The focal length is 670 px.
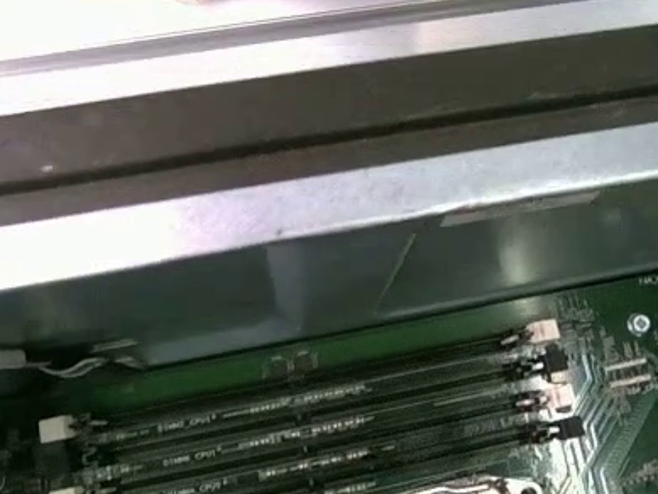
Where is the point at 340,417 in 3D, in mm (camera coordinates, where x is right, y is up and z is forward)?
(4, -54, 209)

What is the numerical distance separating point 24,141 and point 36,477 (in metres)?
0.166

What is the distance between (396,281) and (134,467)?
105 mm

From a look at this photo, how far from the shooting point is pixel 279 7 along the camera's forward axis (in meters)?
0.273

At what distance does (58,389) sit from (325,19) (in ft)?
0.557

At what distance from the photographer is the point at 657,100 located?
0.077m

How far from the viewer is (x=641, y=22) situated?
0.277 metres

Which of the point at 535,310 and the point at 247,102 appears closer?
the point at 247,102

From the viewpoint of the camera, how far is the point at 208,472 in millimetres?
204

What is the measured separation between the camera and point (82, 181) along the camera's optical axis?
0.237ft

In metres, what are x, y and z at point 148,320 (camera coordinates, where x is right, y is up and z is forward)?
(-0.043, -0.018, 0.161)

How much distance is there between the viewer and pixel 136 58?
0.873 feet

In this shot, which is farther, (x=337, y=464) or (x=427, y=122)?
(x=337, y=464)

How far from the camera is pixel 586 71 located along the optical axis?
0.076 metres

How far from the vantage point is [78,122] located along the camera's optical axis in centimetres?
7.2

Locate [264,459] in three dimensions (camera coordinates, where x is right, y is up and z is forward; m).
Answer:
(-0.020, -0.066, 0.205)

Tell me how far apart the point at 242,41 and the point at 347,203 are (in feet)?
0.700

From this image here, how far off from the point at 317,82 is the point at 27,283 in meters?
0.037

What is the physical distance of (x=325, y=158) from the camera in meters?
0.074

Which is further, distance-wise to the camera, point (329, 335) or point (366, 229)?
point (329, 335)
